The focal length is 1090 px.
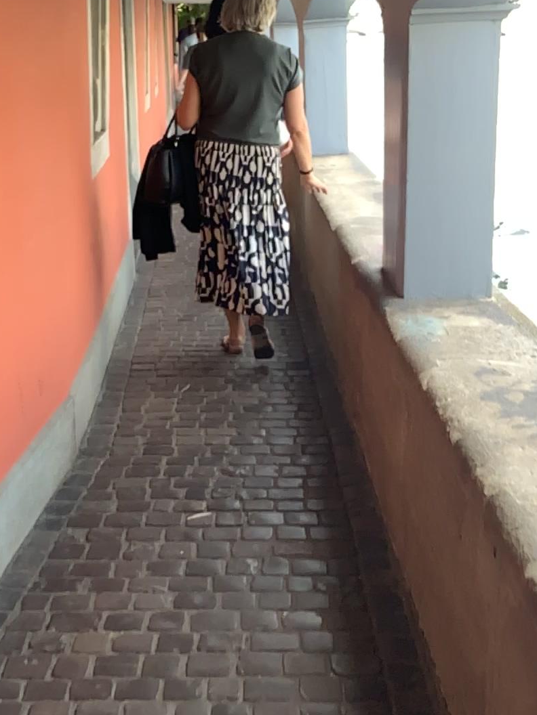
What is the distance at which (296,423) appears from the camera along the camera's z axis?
400 cm

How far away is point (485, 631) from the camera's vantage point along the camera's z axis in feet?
6.48

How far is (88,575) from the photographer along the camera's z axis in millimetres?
2928

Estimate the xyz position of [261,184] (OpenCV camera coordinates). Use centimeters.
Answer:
(-3, -73, 457)

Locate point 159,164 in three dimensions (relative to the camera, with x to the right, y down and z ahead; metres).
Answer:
(-0.48, -0.86, 4.77)

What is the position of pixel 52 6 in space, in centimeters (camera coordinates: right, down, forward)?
(-67, -109, 332)

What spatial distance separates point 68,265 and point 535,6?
1718 mm

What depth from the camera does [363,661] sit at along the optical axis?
100 inches

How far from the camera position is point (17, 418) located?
10.3ft

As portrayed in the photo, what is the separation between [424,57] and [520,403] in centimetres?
123

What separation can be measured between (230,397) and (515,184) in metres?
1.54

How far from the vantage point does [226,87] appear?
177 inches

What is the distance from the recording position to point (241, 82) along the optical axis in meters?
4.47

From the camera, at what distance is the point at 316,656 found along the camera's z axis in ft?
8.42

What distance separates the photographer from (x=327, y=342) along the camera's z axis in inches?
183
